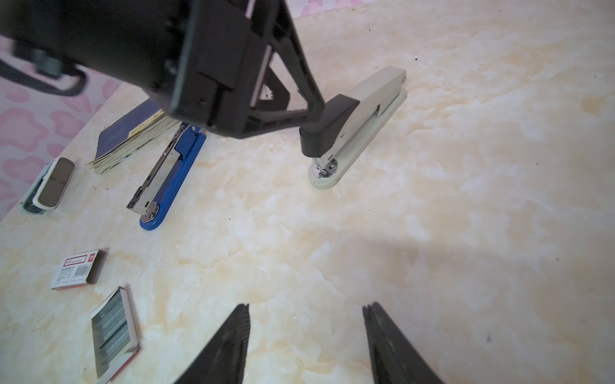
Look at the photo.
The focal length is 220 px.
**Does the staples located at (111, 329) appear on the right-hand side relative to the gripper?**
no

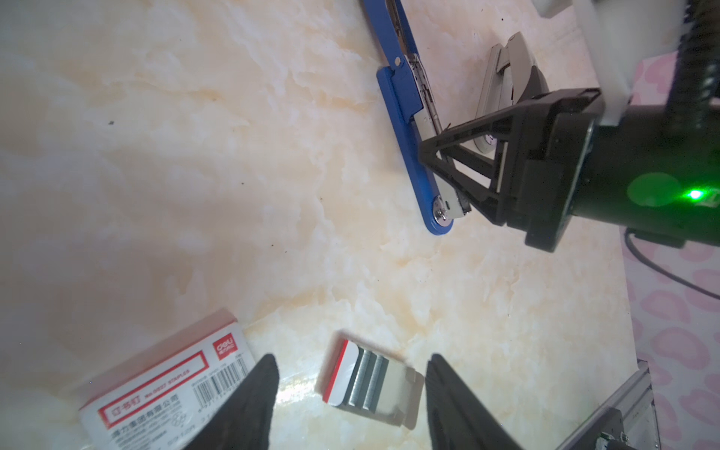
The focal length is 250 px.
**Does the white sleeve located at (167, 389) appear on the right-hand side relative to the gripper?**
no

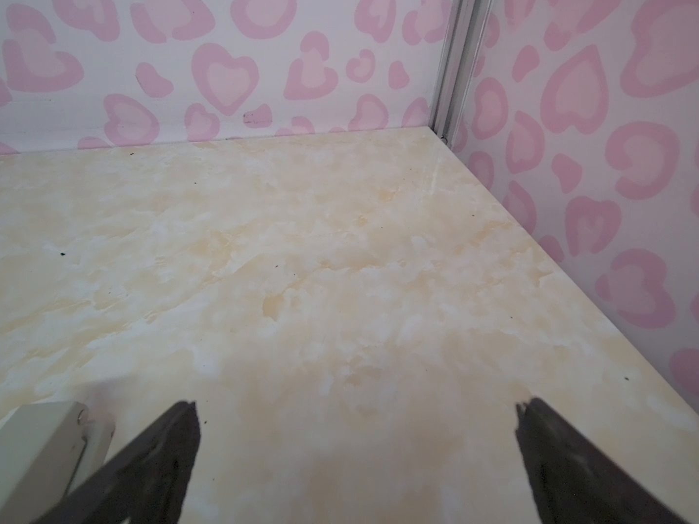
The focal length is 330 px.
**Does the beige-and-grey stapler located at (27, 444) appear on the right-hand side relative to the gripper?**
no

